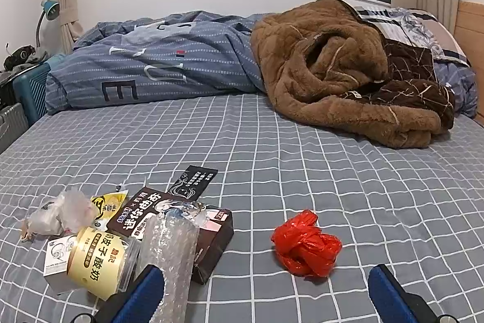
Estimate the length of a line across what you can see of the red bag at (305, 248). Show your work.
True size ≈ 6.0 cm
Edges: (285, 267), (322, 233)
Size in the image = √((322 − 285)² + (267 − 233)²) = 50 px
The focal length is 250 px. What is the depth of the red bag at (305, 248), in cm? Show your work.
Depth = focal length × true size ÷ size in the image = 250 × 6.0 ÷ 50 = 30.0 cm
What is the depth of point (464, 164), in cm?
53.2
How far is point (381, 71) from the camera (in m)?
0.680
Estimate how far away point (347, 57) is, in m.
0.626
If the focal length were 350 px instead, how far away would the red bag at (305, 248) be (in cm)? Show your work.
Depth = focal length × true size ÷ size in the image = 350 × 6.0 ÷ 50 = 42.0 cm
